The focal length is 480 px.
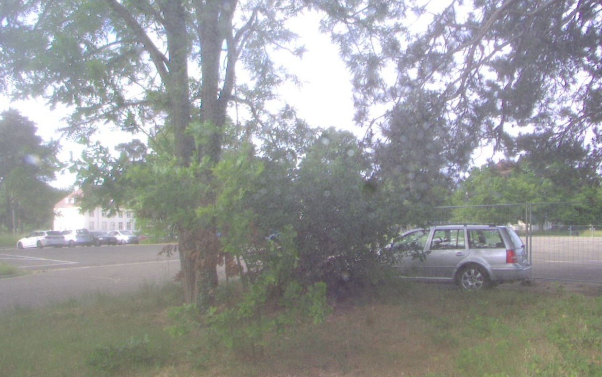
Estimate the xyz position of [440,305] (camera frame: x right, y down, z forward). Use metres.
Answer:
(2.40, 1.92, 7.96)

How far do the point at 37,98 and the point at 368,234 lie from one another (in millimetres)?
5131

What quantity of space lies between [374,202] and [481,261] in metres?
2.81

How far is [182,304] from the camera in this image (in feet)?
23.9

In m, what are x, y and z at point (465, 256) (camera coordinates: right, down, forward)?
(3.50, 1.38, 9.83)

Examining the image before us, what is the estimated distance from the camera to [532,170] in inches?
475

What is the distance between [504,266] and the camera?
369 inches

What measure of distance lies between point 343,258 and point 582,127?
6660mm

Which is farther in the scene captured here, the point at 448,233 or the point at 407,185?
the point at 448,233

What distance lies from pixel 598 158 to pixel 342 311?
7723 millimetres

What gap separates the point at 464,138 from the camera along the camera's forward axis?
8.09 meters

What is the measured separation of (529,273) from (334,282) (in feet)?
14.7

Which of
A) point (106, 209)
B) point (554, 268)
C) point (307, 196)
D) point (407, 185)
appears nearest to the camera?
point (106, 209)

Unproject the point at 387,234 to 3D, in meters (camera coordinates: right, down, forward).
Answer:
(1.33, 0.68, 7.16)

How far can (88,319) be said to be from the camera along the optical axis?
6801 mm

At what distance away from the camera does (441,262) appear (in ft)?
33.0

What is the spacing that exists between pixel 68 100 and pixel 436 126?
19.2 feet

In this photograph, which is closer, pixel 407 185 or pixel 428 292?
pixel 428 292

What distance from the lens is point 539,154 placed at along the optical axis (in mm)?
11652

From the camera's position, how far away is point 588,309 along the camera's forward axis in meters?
6.30

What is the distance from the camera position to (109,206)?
3959mm

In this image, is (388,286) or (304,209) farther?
(388,286)

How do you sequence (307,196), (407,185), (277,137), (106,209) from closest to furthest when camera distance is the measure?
(106,209) < (307,196) < (407,185) < (277,137)
